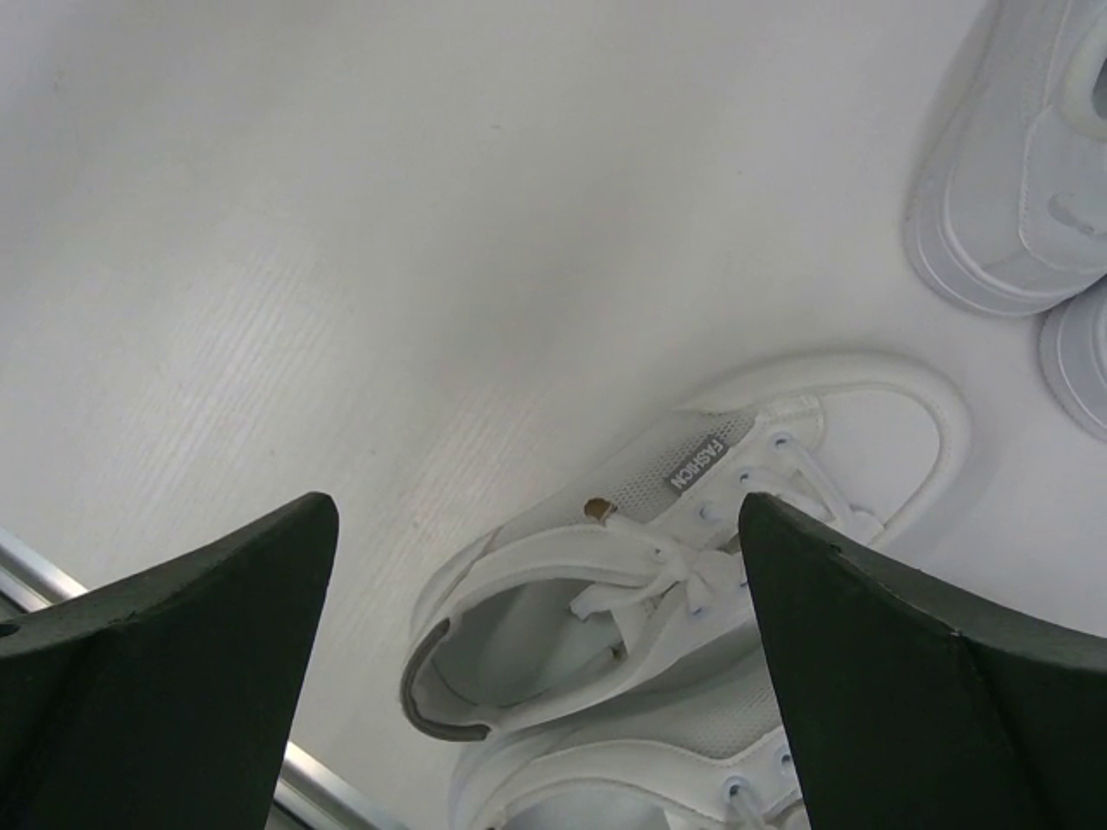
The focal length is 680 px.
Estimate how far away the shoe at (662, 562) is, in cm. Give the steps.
True size ~ 22.5 cm
Endpoints: (414, 724), (943, 379)
Apparent size = sqrt((943 - 414)**2 + (724 - 379)**2) = 632 px
Distance = focal length * true size / apparent size = 680 * 22.5 / 632 = 24.2 cm
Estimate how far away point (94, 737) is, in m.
0.070
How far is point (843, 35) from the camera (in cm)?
30.9
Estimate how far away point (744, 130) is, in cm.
30.9
